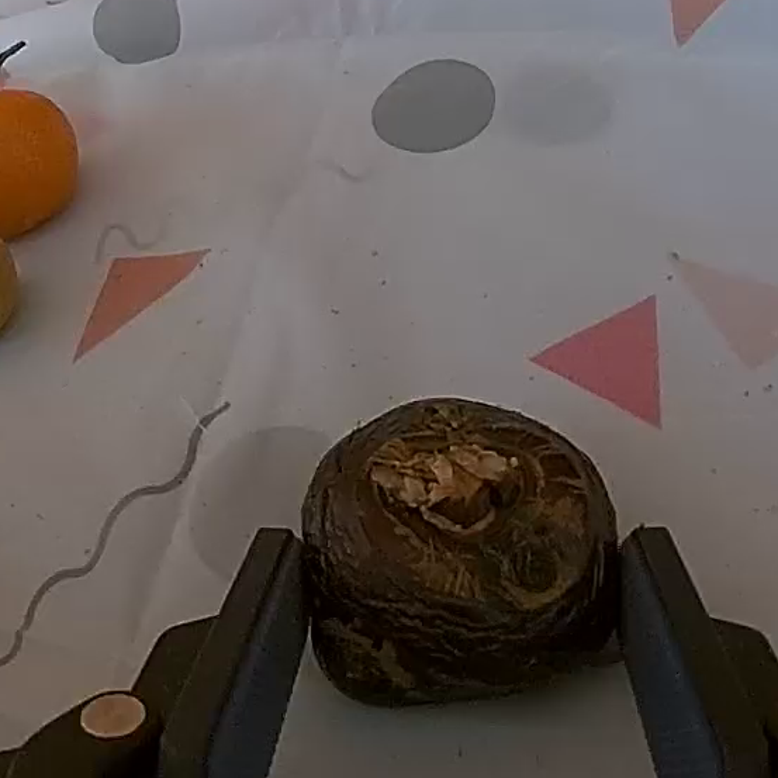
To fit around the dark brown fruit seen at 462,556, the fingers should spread 4 cm.
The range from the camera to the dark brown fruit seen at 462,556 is 11 cm.
